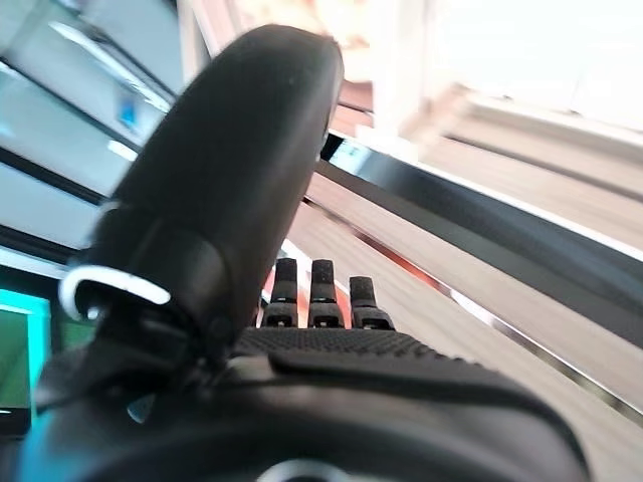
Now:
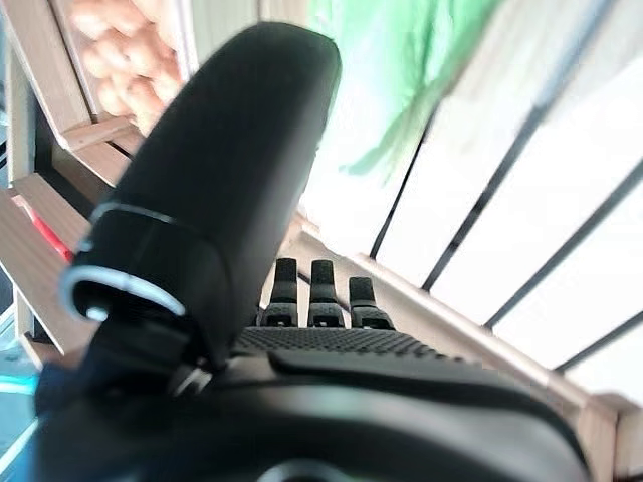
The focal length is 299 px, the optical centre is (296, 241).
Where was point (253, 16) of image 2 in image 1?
out of view
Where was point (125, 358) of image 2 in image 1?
on the gripper
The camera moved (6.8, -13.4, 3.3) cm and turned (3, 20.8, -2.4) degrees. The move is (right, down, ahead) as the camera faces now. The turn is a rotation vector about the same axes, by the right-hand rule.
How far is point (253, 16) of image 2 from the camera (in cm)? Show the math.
Same point in image 1: out of view, so can't triangulate
Depth by eye ≈ 24.8 cm
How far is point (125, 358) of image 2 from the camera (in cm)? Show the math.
Same point in image 1: it moves with the camera, so can't triangulate
Depth by eye ≈ 5.2 cm
